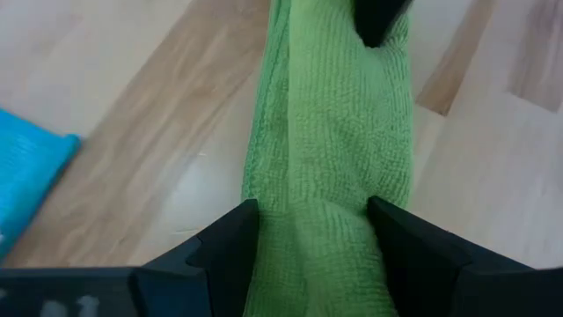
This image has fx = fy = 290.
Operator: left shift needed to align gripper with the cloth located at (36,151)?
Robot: yep
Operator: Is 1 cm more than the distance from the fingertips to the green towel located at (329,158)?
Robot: nope
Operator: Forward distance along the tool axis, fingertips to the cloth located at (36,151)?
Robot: around 1.4 cm
